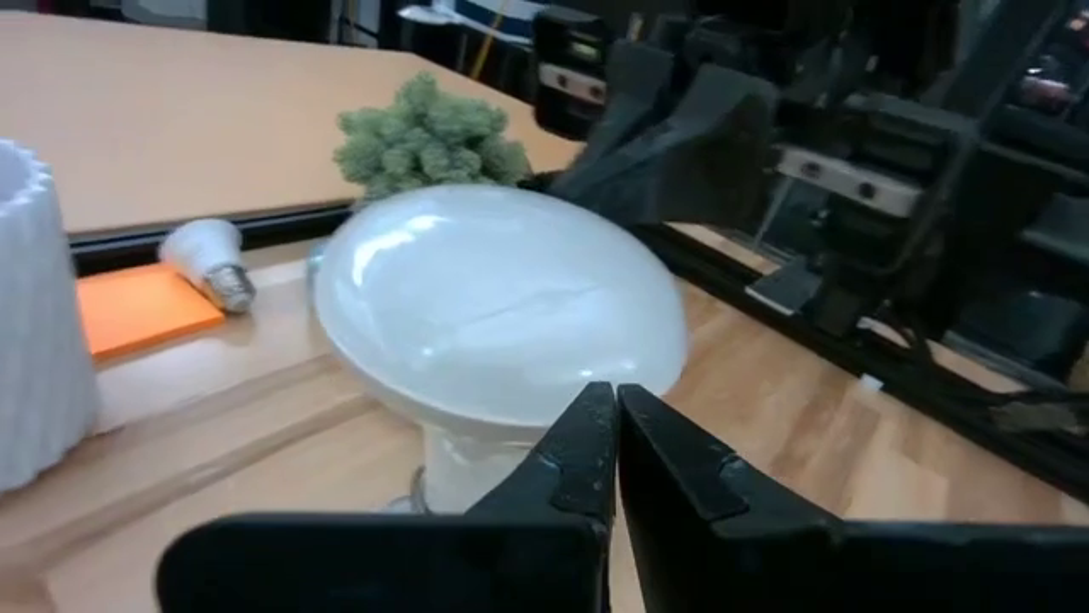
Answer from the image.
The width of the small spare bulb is 2.4 inches.
